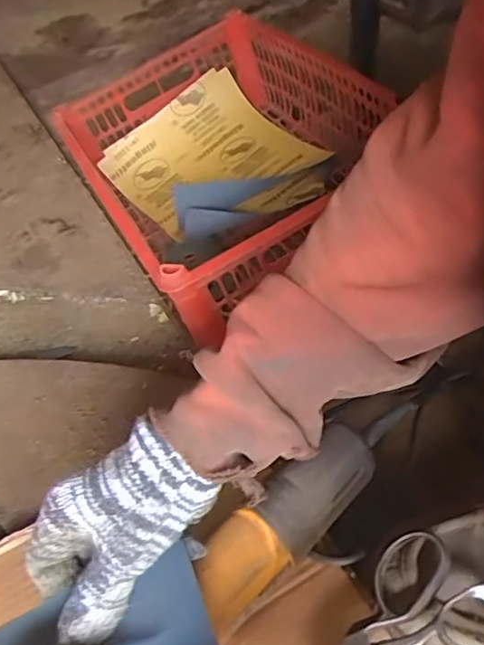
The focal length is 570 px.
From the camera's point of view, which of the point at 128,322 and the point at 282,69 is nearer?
the point at 128,322

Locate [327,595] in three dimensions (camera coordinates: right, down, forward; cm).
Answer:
(6.2, 19.8, 41.4)

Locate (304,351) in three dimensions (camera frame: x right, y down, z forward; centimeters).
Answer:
(3.6, 1.7, 32.5)

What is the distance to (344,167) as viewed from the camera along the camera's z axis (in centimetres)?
73.8

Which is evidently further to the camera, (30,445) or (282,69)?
(282,69)

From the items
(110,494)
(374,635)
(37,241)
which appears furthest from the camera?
(37,241)

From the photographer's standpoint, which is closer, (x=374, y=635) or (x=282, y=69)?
(x=374, y=635)

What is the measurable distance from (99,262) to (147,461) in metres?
0.451

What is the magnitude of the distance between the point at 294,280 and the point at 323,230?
3.4cm

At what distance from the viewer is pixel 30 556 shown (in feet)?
1.167

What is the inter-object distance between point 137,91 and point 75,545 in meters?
0.652

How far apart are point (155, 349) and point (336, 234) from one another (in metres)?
0.372

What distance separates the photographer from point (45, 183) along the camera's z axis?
86.6 centimetres

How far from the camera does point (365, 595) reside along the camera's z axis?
1.373 feet

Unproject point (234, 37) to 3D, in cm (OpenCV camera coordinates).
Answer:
(-1.0, -41.2, 81.8)

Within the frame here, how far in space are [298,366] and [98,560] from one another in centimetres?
15.9

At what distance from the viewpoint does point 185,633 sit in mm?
333

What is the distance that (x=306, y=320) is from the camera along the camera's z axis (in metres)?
0.323

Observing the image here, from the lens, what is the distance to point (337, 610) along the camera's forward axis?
409mm

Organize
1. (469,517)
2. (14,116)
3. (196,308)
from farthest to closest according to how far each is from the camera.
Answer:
(14,116), (196,308), (469,517)

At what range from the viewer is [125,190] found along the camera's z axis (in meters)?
0.820

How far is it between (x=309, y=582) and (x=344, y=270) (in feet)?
0.811

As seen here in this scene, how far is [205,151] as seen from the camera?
33.06 inches
